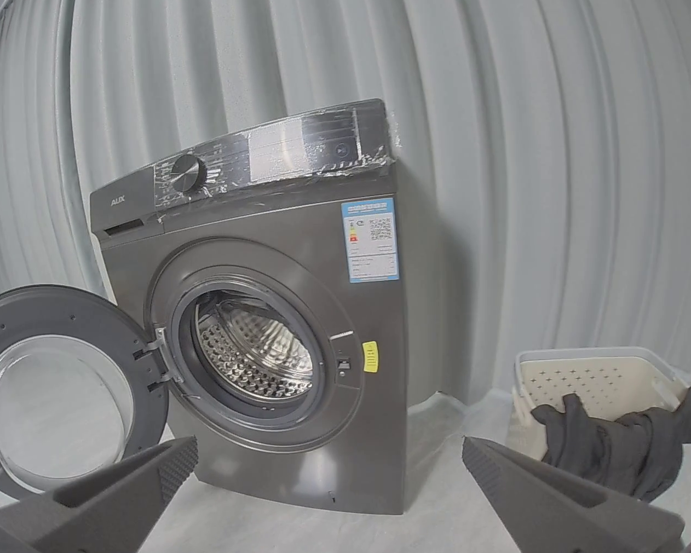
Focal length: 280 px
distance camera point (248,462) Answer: Around 56.4 cm
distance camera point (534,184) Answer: Around 70.4 cm
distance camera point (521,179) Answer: Around 72.9 cm
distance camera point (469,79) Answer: Around 62.2 cm
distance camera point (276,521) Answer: Around 55.3 cm
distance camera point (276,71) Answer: Around 78.9 cm
